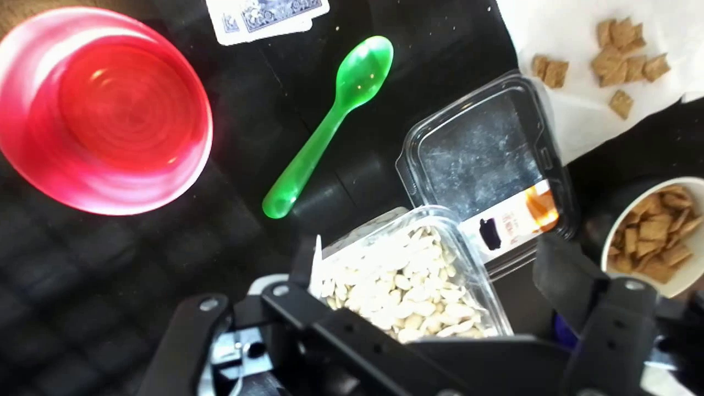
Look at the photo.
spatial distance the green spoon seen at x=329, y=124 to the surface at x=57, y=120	19 cm
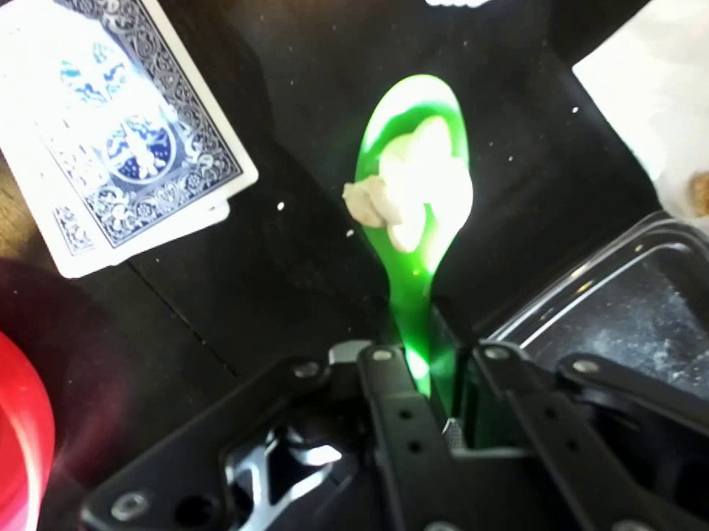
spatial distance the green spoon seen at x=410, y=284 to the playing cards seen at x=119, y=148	11 cm
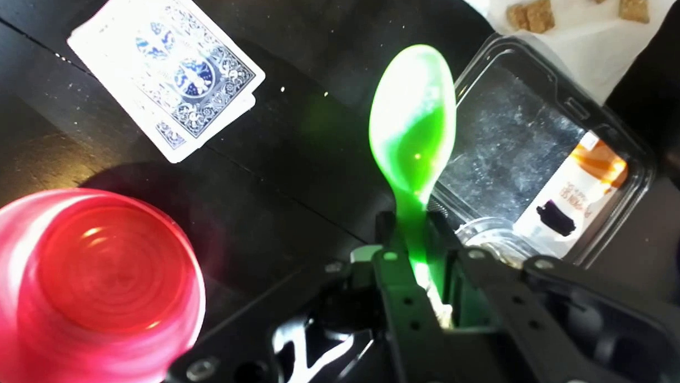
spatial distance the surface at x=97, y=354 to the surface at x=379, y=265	22 cm
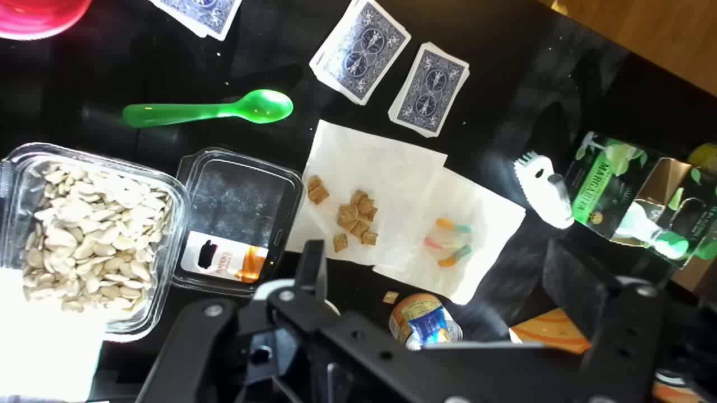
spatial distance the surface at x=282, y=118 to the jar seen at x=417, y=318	30 cm
